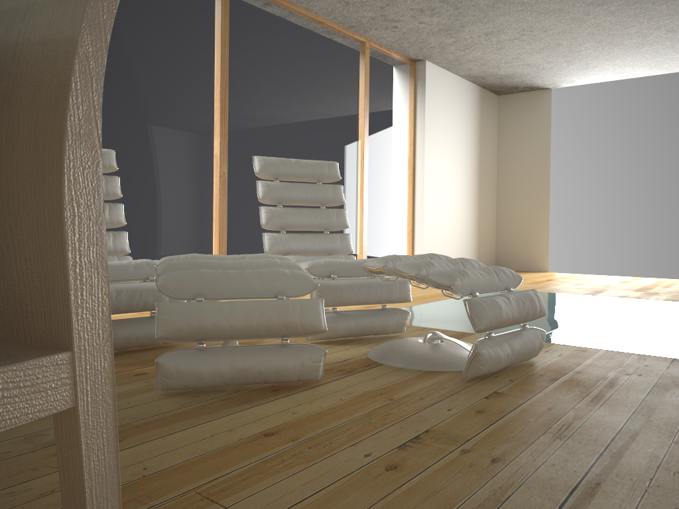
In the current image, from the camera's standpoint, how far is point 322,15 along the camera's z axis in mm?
5247

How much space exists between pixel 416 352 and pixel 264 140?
2.84 m

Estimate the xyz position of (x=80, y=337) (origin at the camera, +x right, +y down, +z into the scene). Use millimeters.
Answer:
(-225, 87, 512)

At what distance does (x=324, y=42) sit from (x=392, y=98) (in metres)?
1.23

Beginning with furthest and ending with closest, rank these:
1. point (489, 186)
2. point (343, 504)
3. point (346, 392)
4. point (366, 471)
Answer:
point (489, 186)
point (346, 392)
point (366, 471)
point (343, 504)

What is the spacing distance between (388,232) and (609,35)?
2.88 metres

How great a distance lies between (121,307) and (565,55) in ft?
18.4

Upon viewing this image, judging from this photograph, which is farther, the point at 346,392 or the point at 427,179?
the point at 427,179

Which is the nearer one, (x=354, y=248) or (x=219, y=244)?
(x=219, y=244)

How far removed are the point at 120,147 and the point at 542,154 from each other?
19.3 feet

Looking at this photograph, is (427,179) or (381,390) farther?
(427,179)

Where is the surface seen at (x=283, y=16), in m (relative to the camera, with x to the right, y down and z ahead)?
(-0.47, -1.84, 4.92)

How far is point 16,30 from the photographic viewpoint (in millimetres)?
545

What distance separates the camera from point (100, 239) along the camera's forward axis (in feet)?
1.74

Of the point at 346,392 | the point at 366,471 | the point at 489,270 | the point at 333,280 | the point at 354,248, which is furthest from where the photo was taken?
the point at 354,248

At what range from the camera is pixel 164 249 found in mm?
4014

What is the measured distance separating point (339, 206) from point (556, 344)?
120 inches

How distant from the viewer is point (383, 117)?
243 inches

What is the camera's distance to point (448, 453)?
144cm

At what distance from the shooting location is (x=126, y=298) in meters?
2.45

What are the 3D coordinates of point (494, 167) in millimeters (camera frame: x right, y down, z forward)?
(2159, -970, 8196)

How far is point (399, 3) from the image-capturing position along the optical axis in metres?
4.95

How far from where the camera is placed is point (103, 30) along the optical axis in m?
0.53
